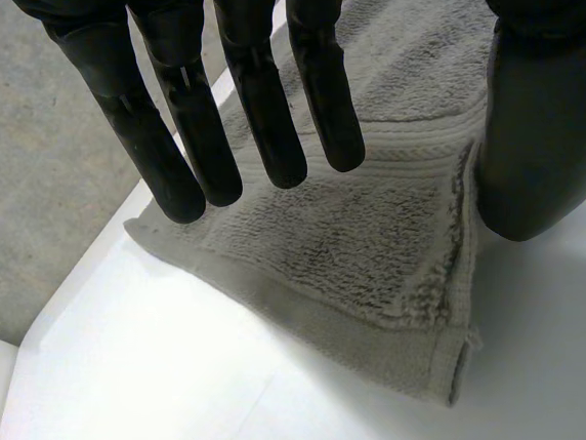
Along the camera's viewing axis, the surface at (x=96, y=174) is 60.2 cm out.
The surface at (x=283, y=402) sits 21.6 cm from the camera.
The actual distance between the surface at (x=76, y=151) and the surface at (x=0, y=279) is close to 20.7 cm.
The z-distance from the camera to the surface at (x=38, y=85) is 55.1 cm.
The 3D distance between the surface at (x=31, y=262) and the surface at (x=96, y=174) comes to 15.4 cm.
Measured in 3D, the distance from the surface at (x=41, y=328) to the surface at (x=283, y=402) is 45.7 cm.
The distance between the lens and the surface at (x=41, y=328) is 53.3 cm.
